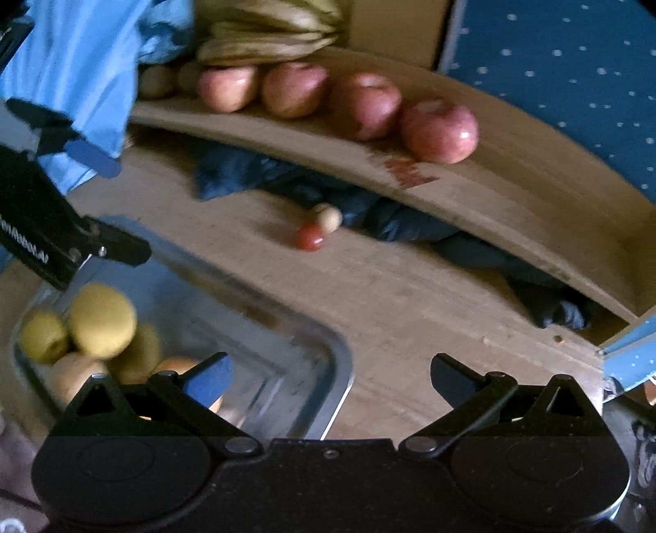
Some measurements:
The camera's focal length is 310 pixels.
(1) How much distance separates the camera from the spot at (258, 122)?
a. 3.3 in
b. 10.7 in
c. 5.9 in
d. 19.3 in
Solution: b.
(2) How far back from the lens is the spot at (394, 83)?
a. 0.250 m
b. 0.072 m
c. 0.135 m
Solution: a.
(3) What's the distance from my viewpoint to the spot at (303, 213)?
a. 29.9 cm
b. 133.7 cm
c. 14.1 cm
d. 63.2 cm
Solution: a.
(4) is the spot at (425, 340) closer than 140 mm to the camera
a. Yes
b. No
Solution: b.
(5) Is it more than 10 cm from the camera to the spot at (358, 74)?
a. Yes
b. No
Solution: a.
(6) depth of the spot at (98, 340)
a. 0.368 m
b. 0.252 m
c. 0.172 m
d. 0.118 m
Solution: c.
